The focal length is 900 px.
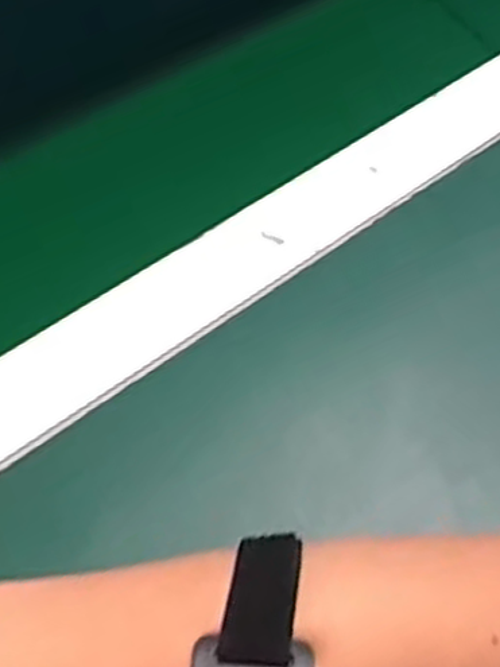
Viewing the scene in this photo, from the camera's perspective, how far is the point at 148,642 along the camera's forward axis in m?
0.281

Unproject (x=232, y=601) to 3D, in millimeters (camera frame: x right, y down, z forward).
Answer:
(-5, 81, 289)

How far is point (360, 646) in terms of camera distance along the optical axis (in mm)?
277

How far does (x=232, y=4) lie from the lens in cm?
157.0

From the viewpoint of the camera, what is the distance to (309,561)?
1.000 feet

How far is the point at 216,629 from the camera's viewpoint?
282 millimetres

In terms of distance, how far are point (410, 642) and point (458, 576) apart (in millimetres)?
27

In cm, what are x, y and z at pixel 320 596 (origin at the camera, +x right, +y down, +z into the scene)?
(2.2, 8.0, 28.9)

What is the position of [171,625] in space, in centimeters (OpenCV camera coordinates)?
(-2.3, 8.7, 28.4)

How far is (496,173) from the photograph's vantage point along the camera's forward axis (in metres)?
0.675

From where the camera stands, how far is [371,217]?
422 millimetres

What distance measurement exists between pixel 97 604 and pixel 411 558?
0.329ft

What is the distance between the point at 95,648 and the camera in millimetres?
282

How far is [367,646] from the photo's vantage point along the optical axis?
0.910ft
